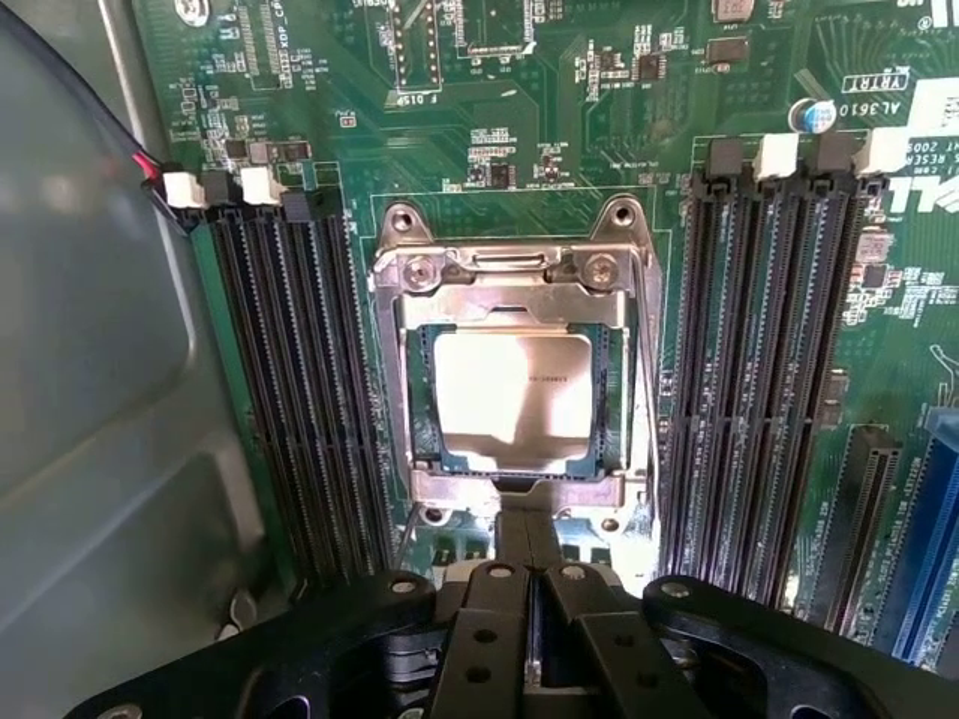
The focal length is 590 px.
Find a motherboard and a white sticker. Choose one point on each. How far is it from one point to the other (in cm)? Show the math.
Motherboard: pixel (615, 258), depth ≈ 14.6 cm
White sticker: pixel (934, 111), depth ≈ 12.7 cm
Difference across the image ≈ 7.1 cm
Depth difference = 14.6 − 12.7 = 1.9 cm
Distance = √(difference across the image² + depth difference²) = √(7.1² + 1.9²) = 7.3 cm
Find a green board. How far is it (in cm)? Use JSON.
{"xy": [405, 93], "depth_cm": 14.3}
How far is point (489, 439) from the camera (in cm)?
17.1
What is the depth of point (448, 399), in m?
0.17
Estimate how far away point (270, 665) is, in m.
0.08
